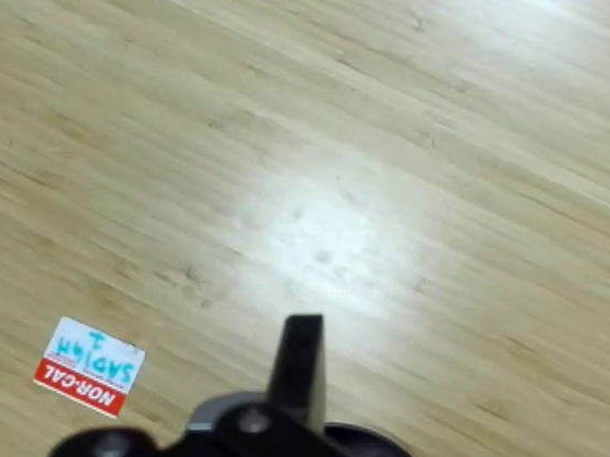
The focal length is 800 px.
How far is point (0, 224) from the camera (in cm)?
43.2
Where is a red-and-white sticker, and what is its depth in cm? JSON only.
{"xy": [87, 368], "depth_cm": 41.9}
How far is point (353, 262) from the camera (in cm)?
41.8
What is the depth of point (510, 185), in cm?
41.6
